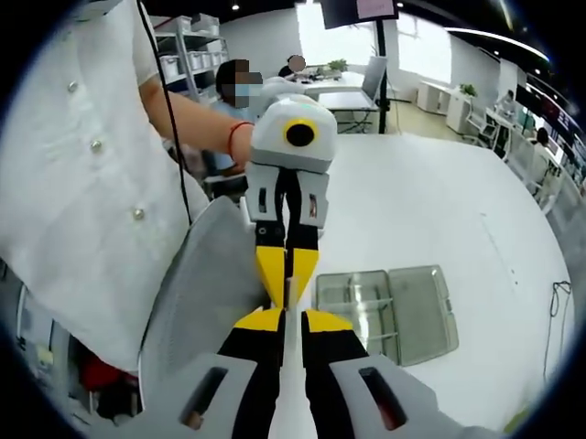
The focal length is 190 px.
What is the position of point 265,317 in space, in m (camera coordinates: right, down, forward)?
(-0.015, 0.048, 0.090)

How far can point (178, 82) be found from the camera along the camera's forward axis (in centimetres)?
134.2

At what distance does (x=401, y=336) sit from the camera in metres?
0.220

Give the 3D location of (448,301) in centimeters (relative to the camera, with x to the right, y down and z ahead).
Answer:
(26.0, 13.1, 23.0)

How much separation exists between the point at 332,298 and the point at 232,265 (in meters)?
0.180

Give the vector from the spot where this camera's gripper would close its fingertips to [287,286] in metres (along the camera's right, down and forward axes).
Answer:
(-0.008, -0.015, 0.013)

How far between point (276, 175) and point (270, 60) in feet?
15.004

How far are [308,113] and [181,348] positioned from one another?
0.984 ft

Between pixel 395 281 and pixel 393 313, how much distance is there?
60mm

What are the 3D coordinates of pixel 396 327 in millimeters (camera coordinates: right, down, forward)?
(145, 146, 216)

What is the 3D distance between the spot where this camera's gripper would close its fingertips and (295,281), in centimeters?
2.4

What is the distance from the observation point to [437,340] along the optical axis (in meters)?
0.199

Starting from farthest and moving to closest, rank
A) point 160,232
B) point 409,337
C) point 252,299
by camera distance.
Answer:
1. point 252,299
2. point 409,337
3. point 160,232

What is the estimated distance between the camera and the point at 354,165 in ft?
1.820

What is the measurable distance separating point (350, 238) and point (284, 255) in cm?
26.8

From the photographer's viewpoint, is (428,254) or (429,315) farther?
(428,254)

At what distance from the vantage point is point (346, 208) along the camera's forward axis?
440mm

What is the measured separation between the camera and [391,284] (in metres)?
0.276

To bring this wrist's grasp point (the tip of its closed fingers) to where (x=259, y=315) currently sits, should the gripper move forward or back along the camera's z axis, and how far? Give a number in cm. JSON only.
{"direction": "back", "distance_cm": 3.4}

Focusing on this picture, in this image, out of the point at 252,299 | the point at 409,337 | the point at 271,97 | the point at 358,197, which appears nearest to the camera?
the point at 271,97

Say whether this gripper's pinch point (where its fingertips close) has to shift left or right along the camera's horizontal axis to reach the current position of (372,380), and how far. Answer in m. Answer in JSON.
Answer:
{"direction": "right", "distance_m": 0.024}

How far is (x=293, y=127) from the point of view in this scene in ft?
0.452

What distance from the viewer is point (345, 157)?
0.590 metres

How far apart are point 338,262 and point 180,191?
292 millimetres

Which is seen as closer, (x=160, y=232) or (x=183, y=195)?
(x=160, y=232)

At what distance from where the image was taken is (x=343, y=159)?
58.5 centimetres
